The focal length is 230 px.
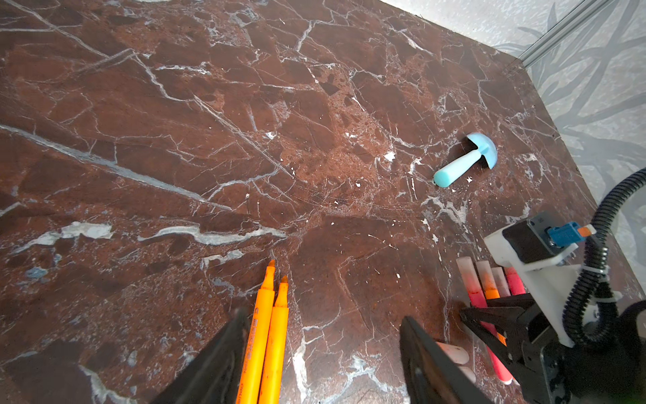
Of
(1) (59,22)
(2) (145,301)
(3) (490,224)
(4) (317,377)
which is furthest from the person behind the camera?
(3) (490,224)

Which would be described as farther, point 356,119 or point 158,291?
point 356,119

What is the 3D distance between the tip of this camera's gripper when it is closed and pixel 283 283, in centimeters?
12.5

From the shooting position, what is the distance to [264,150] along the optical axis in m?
0.26

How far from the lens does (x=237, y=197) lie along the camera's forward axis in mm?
234

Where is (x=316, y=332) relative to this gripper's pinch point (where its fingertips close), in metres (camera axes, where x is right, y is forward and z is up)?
(-0.004, 0.122, -0.066)

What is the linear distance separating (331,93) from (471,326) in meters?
0.34

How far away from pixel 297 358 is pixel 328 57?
1.256 feet

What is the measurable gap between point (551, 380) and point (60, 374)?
35.4 centimetres

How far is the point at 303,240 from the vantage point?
243mm

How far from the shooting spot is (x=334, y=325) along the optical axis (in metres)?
0.22

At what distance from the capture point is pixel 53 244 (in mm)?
173

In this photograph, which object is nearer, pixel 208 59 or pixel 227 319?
pixel 227 319

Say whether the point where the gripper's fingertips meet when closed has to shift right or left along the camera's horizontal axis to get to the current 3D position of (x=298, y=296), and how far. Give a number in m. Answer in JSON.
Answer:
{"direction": "left", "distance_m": 0.022}

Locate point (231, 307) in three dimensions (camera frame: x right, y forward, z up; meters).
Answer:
(-0.080, 0.199, -0.087)

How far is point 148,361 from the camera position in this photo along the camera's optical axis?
6.66 inches

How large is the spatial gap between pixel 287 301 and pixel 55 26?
13.72 inches

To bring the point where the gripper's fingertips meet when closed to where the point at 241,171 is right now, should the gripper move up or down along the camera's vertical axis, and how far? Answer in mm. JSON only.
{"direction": "up", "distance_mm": 81}

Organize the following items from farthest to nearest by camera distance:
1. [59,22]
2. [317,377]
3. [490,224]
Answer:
[490,224], [59,22], [317,377]

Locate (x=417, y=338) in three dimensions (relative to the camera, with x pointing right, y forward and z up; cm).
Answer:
(3.3, 7.8, -4.4)

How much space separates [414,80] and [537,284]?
1.196 ft

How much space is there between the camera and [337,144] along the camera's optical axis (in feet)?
1.00

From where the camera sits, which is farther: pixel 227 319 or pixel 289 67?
pixel 289 67

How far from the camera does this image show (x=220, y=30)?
0.996 feet

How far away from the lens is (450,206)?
34.1 centimetres

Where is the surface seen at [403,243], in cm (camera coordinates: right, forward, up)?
(10.4, 28.8, -5.0)

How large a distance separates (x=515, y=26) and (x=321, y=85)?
66.6 centimetres
